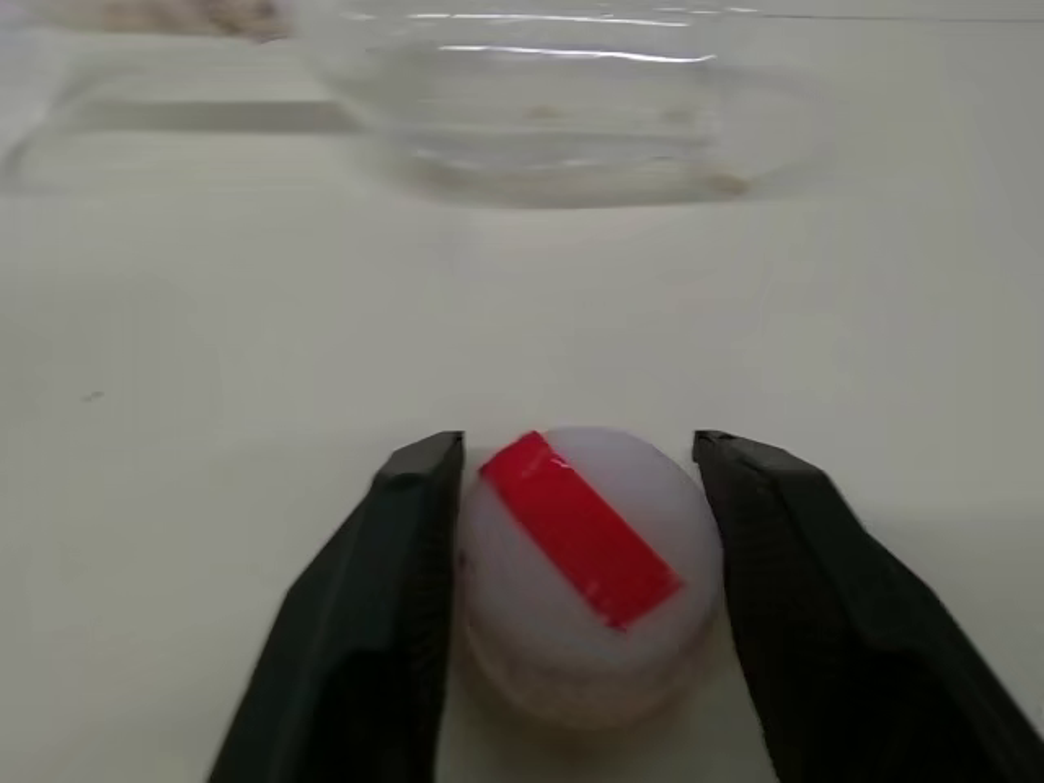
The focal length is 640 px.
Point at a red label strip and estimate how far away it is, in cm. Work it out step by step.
Pixel: (614, 570)
Edges: (500, 452), (651, 608)
Size in pixels = √((651 − 500)² + (608 − 452)²) = 217 px
Real size ≈ 2.8 cm
Distance = focal length × real size / size in pixels = 640 × 2.8 / 217 = 8.3 cm
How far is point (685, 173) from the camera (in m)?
0.17
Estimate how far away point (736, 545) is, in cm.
8.2
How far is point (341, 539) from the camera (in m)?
0.07
